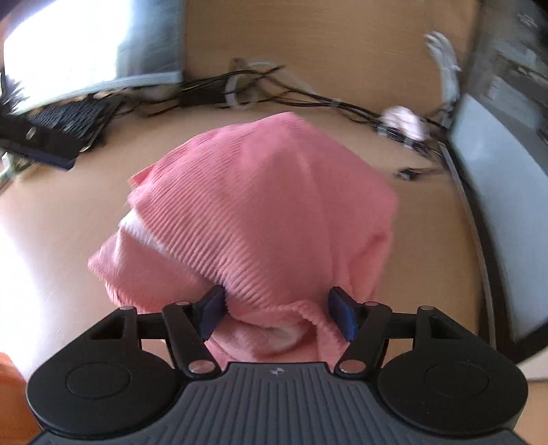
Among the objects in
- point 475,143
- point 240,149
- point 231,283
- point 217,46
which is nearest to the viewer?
point 231,283

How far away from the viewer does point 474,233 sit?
0.716ft

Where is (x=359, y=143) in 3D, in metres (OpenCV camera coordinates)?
(0.114, -0.125, 0.346)

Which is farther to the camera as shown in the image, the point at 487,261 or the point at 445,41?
the point at 445,41

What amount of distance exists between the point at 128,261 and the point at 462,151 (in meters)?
0.39

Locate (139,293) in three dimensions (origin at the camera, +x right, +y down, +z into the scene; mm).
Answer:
(-80, 36, 128)

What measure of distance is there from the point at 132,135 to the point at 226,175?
329 millimetres

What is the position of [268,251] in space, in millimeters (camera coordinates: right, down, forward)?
(-6, 11, 135)

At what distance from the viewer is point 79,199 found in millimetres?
255

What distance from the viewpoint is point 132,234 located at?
0.452 ft

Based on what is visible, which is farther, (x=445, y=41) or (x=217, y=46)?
(x=217, y=46)

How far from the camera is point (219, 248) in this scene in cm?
13.2

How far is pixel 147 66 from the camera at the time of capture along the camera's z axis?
0.26m

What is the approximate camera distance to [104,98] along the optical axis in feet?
1.19

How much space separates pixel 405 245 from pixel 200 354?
0.22m

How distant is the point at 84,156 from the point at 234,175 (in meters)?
0.35

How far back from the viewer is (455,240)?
0.23 metres

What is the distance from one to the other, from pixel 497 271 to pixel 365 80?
354 mm

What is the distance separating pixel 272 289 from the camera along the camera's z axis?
0.13 m

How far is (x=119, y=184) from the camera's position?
0.27 metres

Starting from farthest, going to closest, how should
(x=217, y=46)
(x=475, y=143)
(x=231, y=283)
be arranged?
1. (x=217, y=46)
2. (x=475, y=143)
3. (x=231, y=283)

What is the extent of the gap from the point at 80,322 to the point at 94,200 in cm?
16.0

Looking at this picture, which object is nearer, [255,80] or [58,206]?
[58,206]
